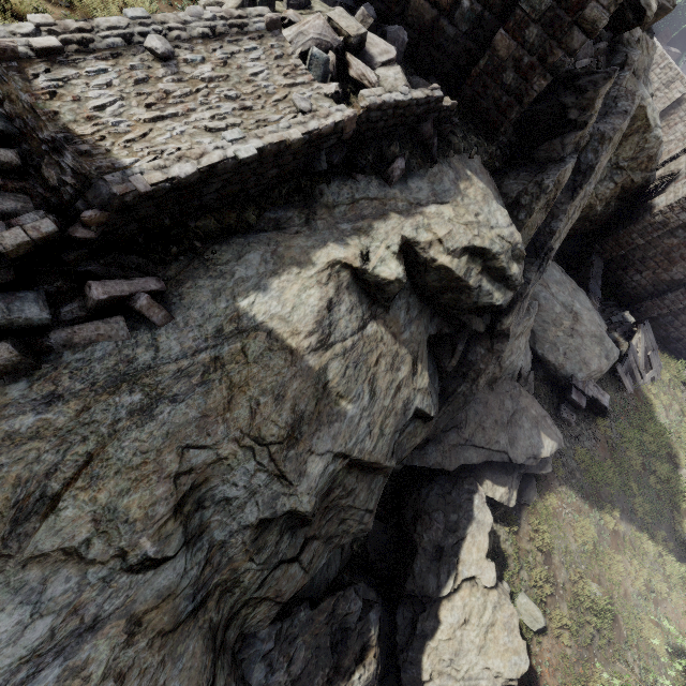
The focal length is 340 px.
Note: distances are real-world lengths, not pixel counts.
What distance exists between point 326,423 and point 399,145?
4.90 meters

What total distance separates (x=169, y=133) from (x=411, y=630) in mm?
10368

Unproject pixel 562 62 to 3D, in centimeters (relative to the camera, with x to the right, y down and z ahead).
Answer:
(394, -504, 616)

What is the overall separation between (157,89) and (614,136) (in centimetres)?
1279

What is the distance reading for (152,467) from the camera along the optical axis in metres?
3.20

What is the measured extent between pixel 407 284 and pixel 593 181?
31.9ft

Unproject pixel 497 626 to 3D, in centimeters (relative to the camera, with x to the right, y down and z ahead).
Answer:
(355, 650, 787)

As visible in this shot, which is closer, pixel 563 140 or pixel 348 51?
pixel 348 51

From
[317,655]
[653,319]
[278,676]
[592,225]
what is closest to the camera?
[278,676]

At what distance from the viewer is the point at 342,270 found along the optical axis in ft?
16.1

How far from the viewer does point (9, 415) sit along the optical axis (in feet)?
9.60

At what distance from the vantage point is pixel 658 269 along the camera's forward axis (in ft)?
64.1

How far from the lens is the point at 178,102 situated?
3.86 m

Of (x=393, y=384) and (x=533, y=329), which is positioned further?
(x=533, y=329)

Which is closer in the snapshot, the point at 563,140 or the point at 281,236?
the point at 281,236

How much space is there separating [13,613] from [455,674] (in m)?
8.64

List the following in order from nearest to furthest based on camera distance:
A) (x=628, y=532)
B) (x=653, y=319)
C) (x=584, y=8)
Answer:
1. (x=584, y=8)
2. (x=628, y=532)
3. (x=653, y=319)

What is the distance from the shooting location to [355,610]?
18.0 feet

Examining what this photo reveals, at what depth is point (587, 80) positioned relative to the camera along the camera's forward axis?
8117 millimetres

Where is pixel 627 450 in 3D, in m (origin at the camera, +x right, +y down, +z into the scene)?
(13.60, 5.15, 16.39)

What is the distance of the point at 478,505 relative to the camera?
9258 millimetres

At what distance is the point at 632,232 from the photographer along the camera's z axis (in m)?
18.5

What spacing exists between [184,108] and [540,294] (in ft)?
53.0
